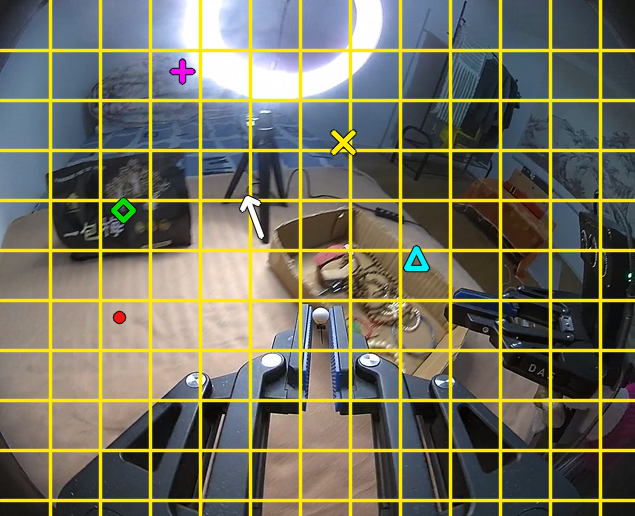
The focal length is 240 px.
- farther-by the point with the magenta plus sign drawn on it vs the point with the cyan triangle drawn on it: 12.7 inches
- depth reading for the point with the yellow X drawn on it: 75.3 inches
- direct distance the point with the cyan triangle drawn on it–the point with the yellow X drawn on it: 71.6 inches
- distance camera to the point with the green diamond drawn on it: 10.1 inches
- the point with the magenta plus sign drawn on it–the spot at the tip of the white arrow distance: 30.1 inches
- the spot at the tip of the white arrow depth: 18.3 inches
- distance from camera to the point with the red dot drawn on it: 8.6 inches
